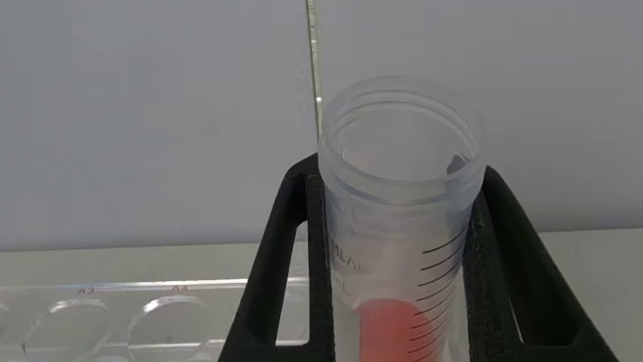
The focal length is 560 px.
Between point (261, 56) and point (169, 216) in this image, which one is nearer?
point (261, 56)

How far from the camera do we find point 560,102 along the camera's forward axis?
0.30 m

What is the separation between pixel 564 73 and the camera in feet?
0.94

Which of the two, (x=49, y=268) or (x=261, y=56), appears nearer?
(x=261, y=56)

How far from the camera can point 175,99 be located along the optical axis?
29.4cm

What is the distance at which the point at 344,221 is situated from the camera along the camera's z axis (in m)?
0.11

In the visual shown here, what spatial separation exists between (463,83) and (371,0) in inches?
2.62

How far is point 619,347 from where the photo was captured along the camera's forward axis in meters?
0.28

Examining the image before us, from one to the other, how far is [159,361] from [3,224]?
16.5cm

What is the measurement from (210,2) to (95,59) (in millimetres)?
67

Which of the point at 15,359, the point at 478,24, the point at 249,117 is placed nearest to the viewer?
the point at 15,359

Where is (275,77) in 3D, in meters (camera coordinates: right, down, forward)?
(-0.023, -0.052, 0.286)

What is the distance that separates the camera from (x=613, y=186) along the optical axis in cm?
33.4

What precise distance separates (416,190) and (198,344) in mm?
189

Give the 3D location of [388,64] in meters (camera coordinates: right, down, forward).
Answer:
(0.034, -0.059, 0.284)

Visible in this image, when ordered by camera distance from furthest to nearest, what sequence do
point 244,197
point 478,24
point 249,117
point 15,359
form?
point 244,197 → point 249,117 → point 478,24 → point 15,359

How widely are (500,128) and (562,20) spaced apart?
0.07m

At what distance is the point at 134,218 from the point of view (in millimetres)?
343

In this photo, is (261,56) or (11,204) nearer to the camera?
(261,56)

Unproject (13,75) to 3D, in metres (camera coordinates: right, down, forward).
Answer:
(-0.153, -0.053, 0.285)

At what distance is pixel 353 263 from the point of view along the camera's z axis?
0.387ft

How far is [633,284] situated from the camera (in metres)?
0.31

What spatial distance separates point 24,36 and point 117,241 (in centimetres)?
13.4
